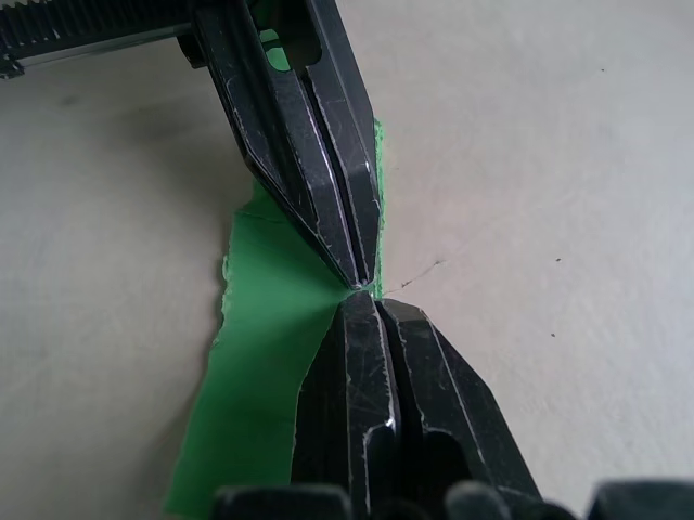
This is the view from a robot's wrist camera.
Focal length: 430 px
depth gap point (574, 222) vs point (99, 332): 2 centimeters
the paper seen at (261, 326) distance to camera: 10 centimeters
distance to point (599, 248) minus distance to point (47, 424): 3 centimeters
